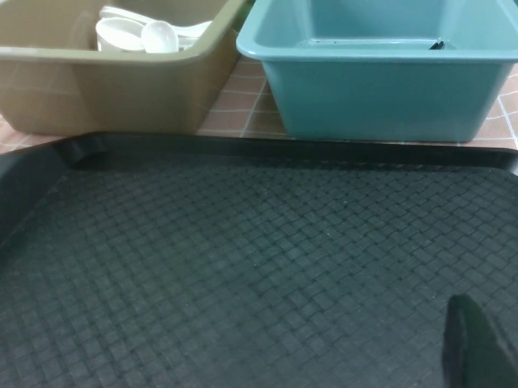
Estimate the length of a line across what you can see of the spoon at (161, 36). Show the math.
Physical size: about 4.5 cm
Endpoints: (140, 36), (177, 36)
Size in pixels = 177 - 140 = 37 px
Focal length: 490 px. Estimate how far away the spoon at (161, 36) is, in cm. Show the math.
Distance = focal length * physical size / size in pixels = 490 * 4.5 / 37 = 59.6 cm
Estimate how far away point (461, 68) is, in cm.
37.2
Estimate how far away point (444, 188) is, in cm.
38.3
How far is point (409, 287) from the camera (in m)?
0.306
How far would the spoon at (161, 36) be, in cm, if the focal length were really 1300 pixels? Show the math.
Distance = focal length * physical size / size in pixels = 1300 * 4.5 / 37 = 158.1 cm
